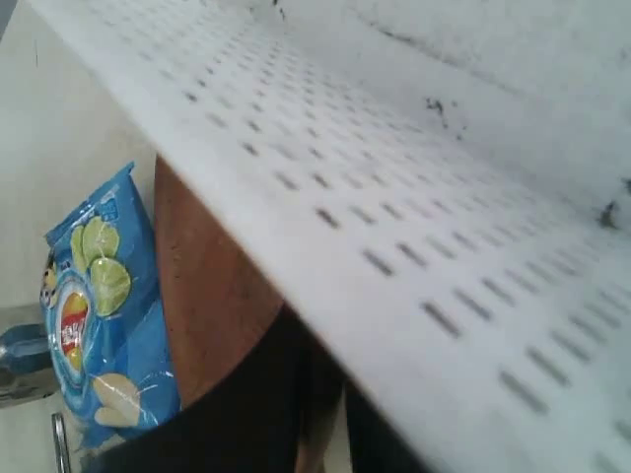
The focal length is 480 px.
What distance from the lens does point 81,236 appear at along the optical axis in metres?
0.213

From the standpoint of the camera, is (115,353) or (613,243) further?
(115,353)

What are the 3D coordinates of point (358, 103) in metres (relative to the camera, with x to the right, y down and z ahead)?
(0.015, -0.038, 0.164)

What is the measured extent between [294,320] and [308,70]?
106 millimetres

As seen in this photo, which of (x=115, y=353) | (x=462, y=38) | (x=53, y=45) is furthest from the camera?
(x=53, y=45)

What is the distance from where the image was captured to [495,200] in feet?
0.439

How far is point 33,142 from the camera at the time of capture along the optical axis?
39.4cm

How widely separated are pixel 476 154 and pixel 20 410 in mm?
469

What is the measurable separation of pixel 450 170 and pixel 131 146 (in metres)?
0.198

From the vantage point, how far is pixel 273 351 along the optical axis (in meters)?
0.090

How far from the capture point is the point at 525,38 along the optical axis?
5.00 inches

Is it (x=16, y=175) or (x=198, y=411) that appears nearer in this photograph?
(x=198, y=411)

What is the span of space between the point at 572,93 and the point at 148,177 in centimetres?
20.9

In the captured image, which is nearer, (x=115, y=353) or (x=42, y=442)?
(x=115, y=353)

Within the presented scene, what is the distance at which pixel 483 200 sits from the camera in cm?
13.5

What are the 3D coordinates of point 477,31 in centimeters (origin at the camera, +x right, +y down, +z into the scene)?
(4.5, -5.2, 13.6)

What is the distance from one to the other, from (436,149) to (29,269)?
1.273ft

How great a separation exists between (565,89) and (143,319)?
6.76 inches

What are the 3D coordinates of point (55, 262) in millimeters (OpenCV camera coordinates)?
(-117, 20, 221)

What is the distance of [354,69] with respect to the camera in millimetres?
168

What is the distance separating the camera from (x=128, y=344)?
0.659 feet

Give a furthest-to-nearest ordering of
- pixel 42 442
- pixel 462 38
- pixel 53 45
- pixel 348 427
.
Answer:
pixel 42 442 → pixel 53 45 → pixel 462 38 → pixel 348 427

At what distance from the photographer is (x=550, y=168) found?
0.408 ft
